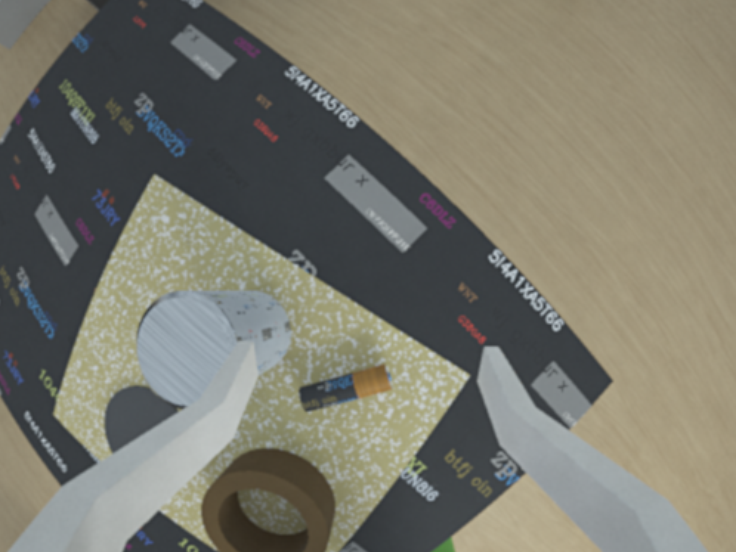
the battery seen at column 345, row 388 depth value (cm):
28.5
Euclidean the can seen at column 204, row 338–the spot at pixel column 129, row 390 (cm):
20.0
the can seen at column 204, row 338 depth value (cm):
18.9
farther target (the spot at pixel column 246, row 9, the spot at pixel column 457, row 340):
spot at pixel column 246, row 9
camera-to-spot at pixel column 427, row 384 distance (cm):
30.2
the spot at pixel column 71, row 406 z distance from camera (cm):
31.9
the spot at pixel column 687, row 450 vs the spot at pixel column 129, row 390 nearer:
spot at pixel column 129, row 390
